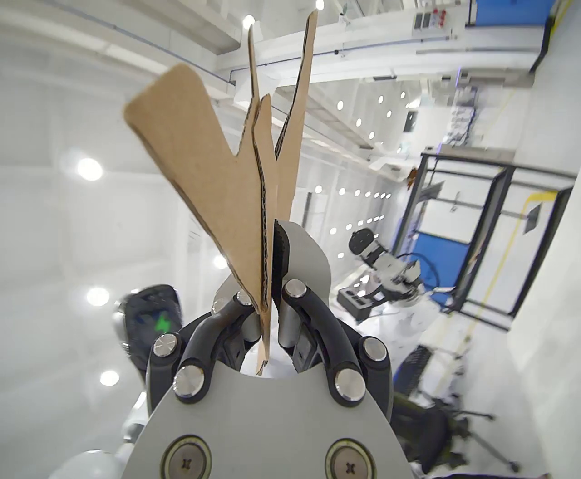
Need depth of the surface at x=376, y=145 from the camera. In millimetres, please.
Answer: 5847 mm
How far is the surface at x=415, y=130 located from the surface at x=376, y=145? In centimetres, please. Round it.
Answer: 103 cm
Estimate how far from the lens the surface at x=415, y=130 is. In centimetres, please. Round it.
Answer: 501 cm
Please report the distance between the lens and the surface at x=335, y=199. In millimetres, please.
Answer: 5728 mm
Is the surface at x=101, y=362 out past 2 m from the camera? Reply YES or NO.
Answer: YES
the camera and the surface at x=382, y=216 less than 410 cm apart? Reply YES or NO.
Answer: NO
